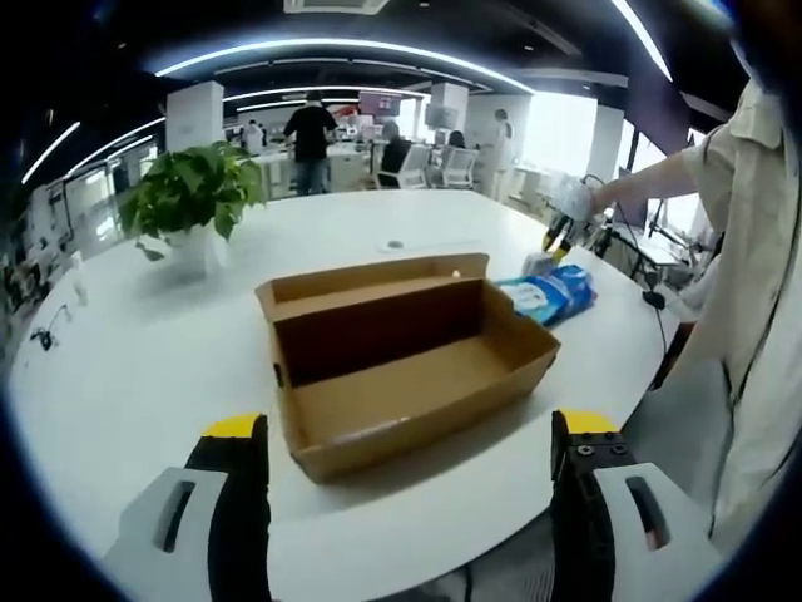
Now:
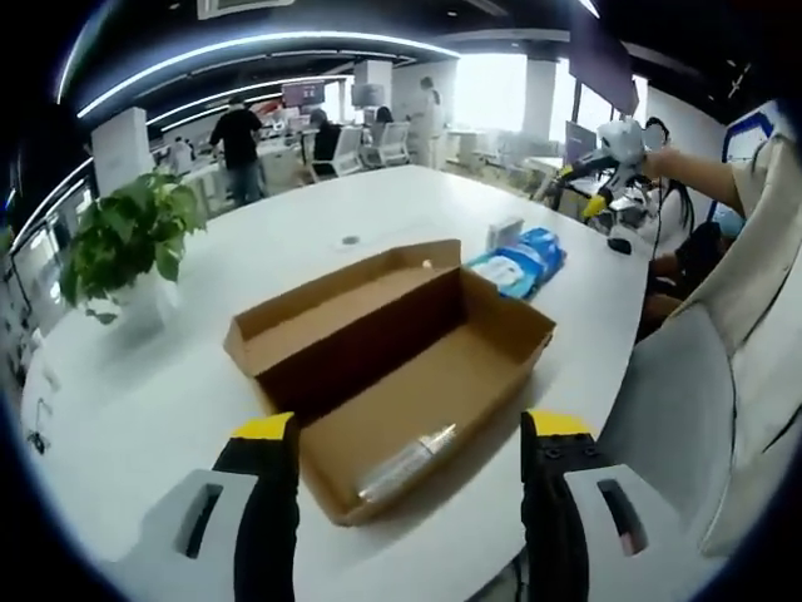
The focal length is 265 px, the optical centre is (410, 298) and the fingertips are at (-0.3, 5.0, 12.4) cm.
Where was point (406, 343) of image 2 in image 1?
[419, 337]
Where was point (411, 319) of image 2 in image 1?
[428, 315]
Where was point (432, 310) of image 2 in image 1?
[450, 313]
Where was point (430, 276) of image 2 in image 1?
[454, 280]
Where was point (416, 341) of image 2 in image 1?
[430, 339]
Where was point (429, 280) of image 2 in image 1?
[451, 283]
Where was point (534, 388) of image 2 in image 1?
[530, 408]
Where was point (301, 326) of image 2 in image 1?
[329, 300]
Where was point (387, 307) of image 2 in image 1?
[407, 297]
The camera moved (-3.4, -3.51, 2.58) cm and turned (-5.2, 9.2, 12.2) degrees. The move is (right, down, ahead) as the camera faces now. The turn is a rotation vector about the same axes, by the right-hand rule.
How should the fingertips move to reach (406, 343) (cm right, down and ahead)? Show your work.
Same point in image 1: (419, 337)
Lens distortion: small
With the camera's turn undone = (419, 337) rotated by (5.2, -9.2, -12.2) degrees = (382, 315)
Parallax in y = 315 - 343 = -28 px
Pixels from centre = 315 - 298 = 17 px
Depth = (focal length · move down - pixels from centre · move ahead) / parallax = (265 · (-3.51) - 17 · 2.58) / (-28) = (-930.15 - 43.86) / (-28) = -974.01 / (-28) = 34.8 cm
Right of the camera = (x - centre x) · depth / focal length = (406 - 410) · 34.8 / 265 = -0.5 cm
Down from the camera = (y - centre y) · depth / focal length = (343 - 298) · 34.8 / 265 = 5.9 cm
From the fingertips = (right, down, depth) - fingertips = (-0.5, 5.9, 34.8) - (-0.3, 5.0, 12.4) = (-0.2, 0.9, 22.4) cm
Between the fingers? no
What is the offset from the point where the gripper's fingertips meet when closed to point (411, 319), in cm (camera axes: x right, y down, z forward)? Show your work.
Same point in image 1: (428, 315)
Lens distortion: small
With the camera's turn undone = (428, 315) rotated by (5.2, -9.2, -12.2) degrees = (386, 291)
Parallax in y = 291 - 319 = -28 px
Pixels from centre = 291 - 298 = -7 px
Depth = (focal length · move down - pixels from centre · move ahead) / parallax = (265 · (-3.51) - (-7) · 2.58) / (-28) = (-930.15 - (-18.06)) / (-28) = -912.09 / (-28) = 32.6 cm
Right of the camera = (x - centre x) · depth / focal length = (411 - 410) · 32.6 / 265 = 0.1 cm
Down from the camera = (y - centre y) · depth / focal length = (319 - 298) · 32.6 / 265 = 2.6 cm
From the fingertips = (right, down, depth) - fingertips = (0.1, 2.6, 32.6) - (-0.3, 5.0, 12.4) = (0.4, -2.4, 20.2) cm
Between the fingers? no
